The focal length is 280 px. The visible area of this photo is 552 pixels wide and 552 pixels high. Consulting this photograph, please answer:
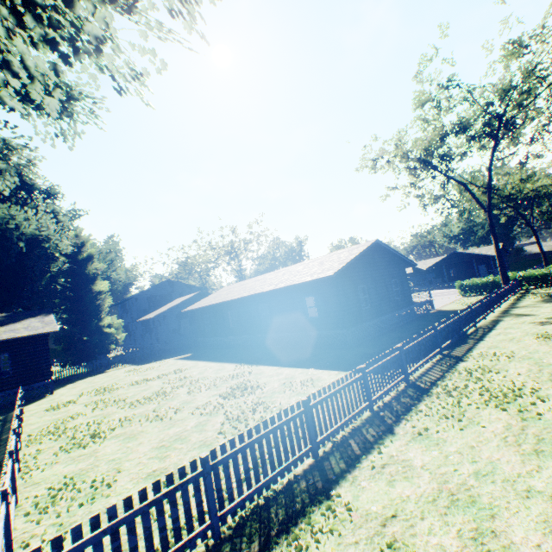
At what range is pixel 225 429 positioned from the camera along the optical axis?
8.38 m

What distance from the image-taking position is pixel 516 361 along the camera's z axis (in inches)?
376

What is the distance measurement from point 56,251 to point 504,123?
154 ft

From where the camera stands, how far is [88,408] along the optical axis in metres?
14.1

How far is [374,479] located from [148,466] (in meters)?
5.65

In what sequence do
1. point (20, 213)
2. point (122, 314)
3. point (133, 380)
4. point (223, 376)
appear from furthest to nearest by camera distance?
point (122, 314), point (20, 213), point (133, 380), point (223, 376)

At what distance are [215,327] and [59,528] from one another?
2351cm

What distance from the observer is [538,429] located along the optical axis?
5652 millimetres

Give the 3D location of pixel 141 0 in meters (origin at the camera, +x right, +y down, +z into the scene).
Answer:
(-4.48, -9.14, 9.16)

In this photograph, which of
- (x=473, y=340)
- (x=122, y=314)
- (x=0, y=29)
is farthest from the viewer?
(x=122, y=314)

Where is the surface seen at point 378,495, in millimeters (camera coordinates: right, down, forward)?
(1746, 3750, 4715)

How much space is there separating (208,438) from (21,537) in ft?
13.3

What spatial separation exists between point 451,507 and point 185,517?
4.07 meters

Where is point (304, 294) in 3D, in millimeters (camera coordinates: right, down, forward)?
(2017, 1294, 19266)

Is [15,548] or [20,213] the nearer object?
[15,548]

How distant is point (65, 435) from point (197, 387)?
5.32m

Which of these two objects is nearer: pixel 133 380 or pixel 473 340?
pixel 473 340

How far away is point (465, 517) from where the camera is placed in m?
4.00

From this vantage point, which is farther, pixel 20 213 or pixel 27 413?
pixel 20 213

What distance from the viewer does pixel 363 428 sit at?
703cm

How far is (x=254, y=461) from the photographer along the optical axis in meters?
5.20

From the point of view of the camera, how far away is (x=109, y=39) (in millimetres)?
8547

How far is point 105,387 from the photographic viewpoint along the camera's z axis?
1866cm
